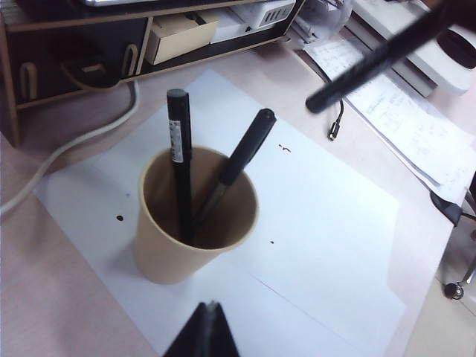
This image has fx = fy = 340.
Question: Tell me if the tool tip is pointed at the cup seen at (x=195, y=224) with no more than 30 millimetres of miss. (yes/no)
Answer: No.

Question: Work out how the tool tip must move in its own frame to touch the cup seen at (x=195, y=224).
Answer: 28 millimetres left / 69 millimetres down / 135 millimetres forward.

